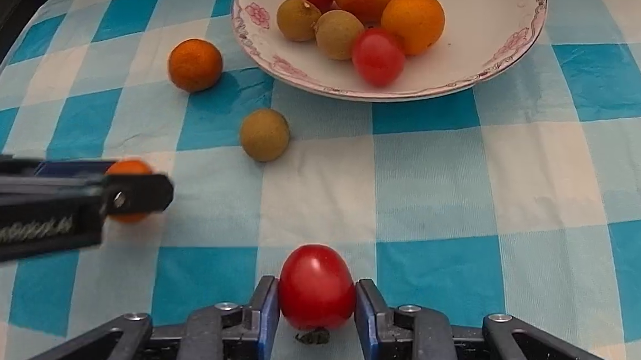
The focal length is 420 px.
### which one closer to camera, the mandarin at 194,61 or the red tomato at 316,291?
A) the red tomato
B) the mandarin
A

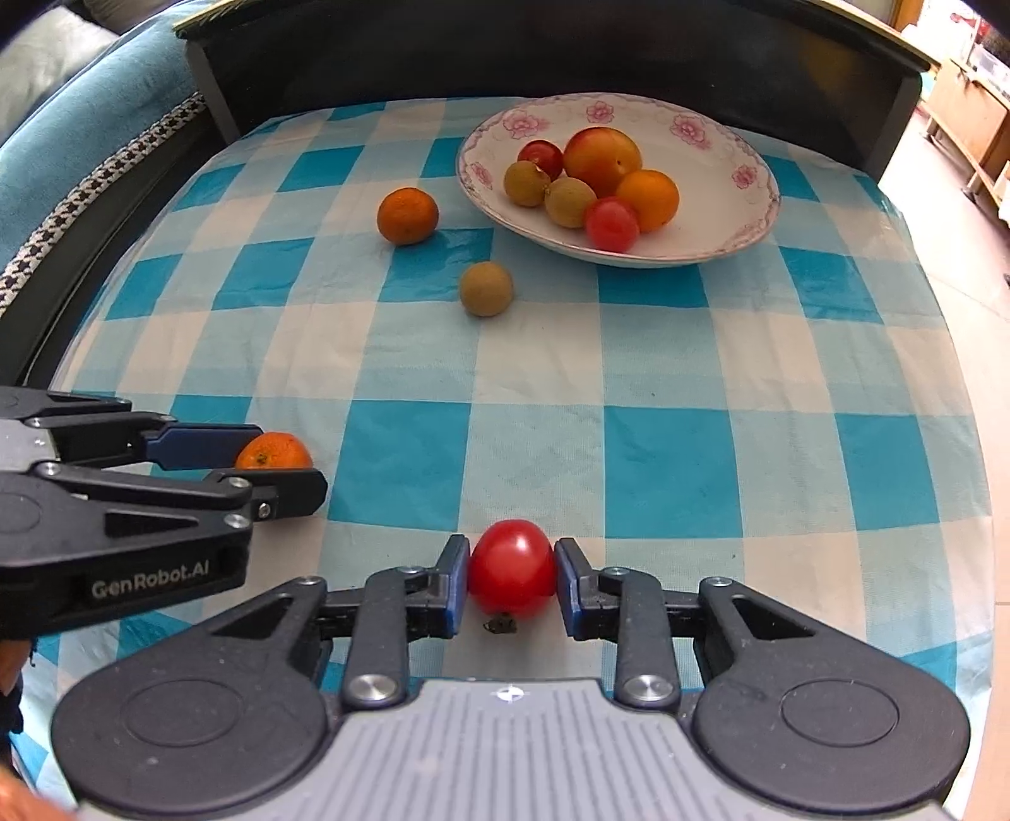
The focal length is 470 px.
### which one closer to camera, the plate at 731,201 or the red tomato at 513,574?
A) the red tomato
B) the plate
A

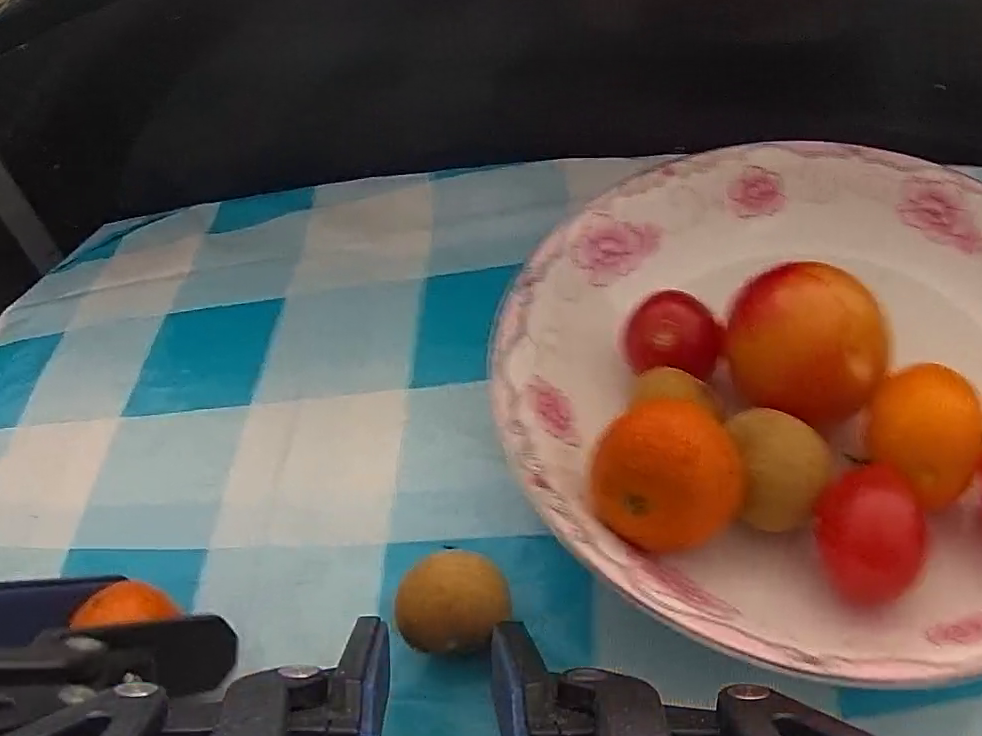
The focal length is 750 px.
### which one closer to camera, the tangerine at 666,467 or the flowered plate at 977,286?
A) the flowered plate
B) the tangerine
B

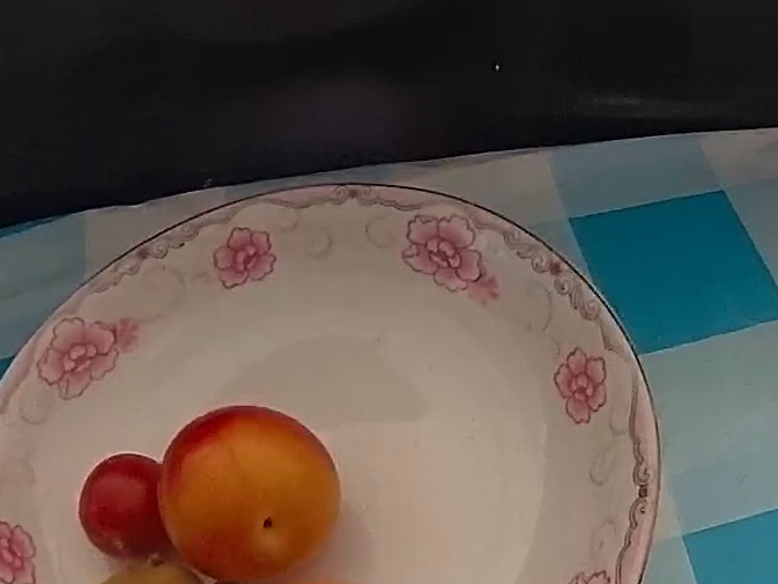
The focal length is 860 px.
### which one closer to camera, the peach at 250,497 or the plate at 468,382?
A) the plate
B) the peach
B

